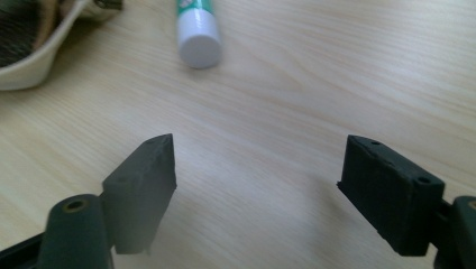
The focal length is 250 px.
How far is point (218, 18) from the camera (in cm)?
18.7
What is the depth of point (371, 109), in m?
0.143
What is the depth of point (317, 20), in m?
0.184
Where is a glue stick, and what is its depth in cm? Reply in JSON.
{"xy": [197, 29], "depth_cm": 14.0}
